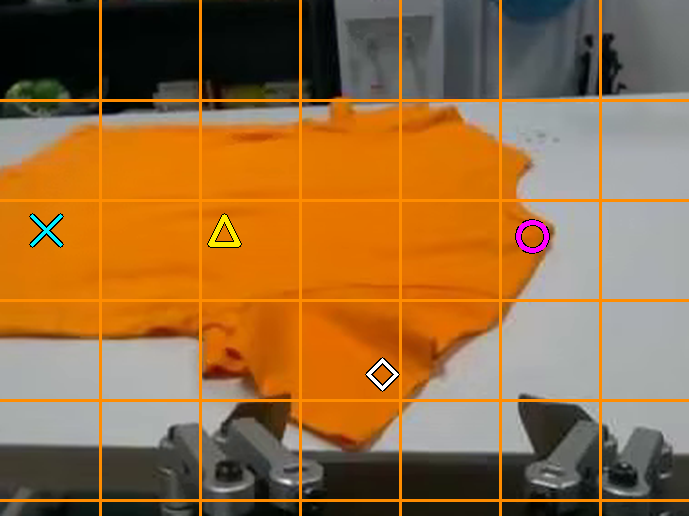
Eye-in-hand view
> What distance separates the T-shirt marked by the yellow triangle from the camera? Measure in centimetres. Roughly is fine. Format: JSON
{"answer_cm": 49}
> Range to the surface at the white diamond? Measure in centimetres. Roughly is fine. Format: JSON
{"answer_cm": 32}
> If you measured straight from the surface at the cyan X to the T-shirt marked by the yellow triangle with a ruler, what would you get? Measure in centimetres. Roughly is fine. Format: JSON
{"answer_cm": 16}
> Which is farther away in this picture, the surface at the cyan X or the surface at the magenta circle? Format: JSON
{"answer": "surface at the cyan X"}
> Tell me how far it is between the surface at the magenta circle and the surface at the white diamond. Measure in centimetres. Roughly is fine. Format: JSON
{"answer_cm": 18}
